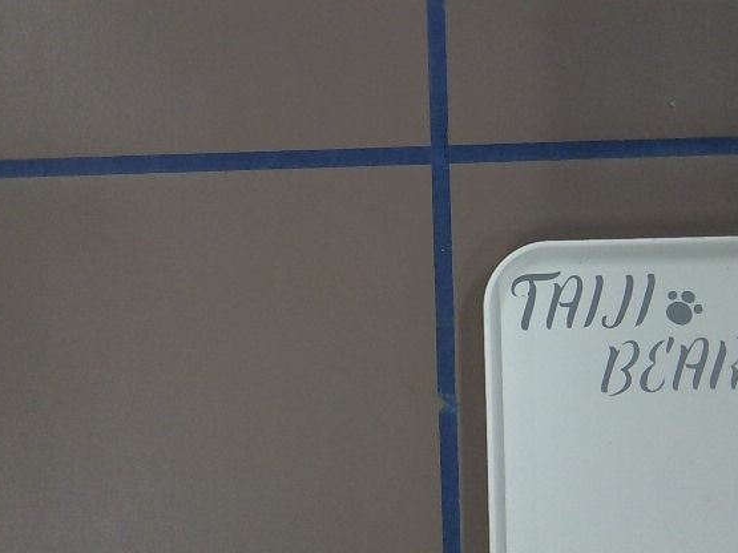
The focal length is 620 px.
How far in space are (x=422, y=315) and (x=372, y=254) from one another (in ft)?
0.141

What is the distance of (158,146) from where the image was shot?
13.23 inches

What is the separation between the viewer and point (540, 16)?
33.3 centimetres

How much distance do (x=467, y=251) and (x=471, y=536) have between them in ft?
0.517

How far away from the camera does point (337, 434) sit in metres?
0.342

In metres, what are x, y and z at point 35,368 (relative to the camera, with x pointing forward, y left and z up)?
(0.341, 0.184, -0.051)

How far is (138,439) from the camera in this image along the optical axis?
0.343 meters

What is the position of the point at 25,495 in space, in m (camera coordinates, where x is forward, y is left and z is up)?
(0.344, 0.191, -0.122)

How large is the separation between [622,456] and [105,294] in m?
0.297

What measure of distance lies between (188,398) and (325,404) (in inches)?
2.98

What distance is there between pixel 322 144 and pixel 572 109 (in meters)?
0.137

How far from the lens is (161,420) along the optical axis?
342 mm

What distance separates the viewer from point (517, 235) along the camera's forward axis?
0.338 m

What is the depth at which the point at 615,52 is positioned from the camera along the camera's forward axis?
334 millimetres

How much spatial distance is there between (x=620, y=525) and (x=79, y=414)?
304mm

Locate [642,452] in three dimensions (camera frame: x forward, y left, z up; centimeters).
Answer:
(33.9, -15.0, -9.6)

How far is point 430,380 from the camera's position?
341 millimetres

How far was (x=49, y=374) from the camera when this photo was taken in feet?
1.120
